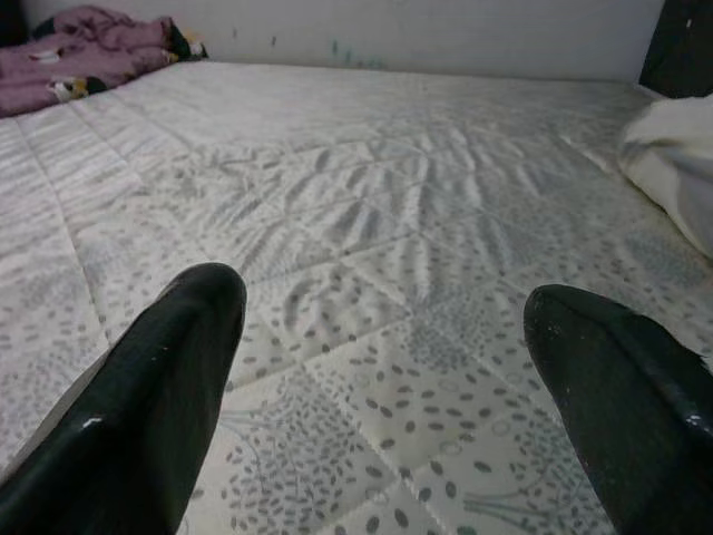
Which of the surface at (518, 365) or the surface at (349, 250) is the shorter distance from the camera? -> surface at (518, 365)
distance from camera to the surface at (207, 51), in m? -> 1.381
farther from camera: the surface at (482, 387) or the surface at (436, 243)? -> surface at (436, 243)
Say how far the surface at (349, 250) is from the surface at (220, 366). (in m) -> 0.341
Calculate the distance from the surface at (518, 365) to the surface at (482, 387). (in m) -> 0.036
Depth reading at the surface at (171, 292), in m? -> 0.084
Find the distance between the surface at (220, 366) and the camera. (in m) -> 0.089
